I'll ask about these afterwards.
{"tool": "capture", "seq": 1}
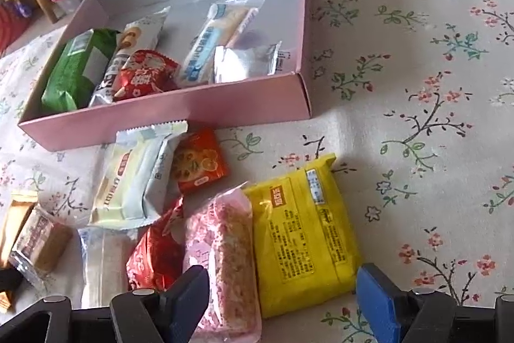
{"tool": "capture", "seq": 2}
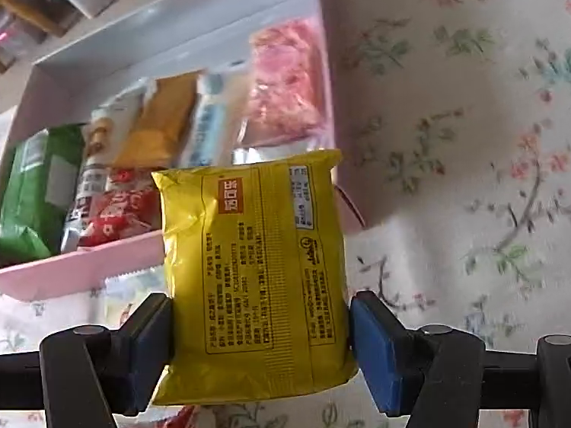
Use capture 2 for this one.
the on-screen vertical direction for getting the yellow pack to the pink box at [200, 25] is up
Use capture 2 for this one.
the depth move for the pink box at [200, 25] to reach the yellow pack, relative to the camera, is closer
